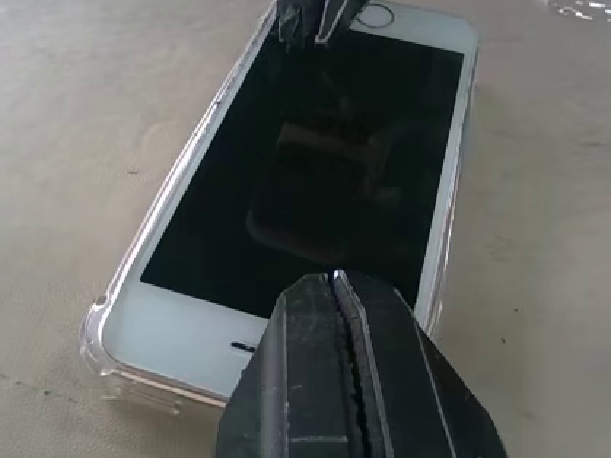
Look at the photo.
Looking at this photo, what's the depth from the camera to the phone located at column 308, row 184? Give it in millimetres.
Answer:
Approx. 129 millimeters
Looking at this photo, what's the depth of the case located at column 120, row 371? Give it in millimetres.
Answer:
Approx. 100 millimeters
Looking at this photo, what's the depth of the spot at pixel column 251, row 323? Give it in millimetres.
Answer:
Approx. 108 millimeters
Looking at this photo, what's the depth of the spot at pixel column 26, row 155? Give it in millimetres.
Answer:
Approx. 133 millimeters
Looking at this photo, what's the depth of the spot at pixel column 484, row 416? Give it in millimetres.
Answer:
Approx. 63 millimeters
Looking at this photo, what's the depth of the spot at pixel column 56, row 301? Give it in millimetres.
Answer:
Approx. 111 millimeters
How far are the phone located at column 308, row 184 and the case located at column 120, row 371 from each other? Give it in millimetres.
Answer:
Approx. 57 millimeters
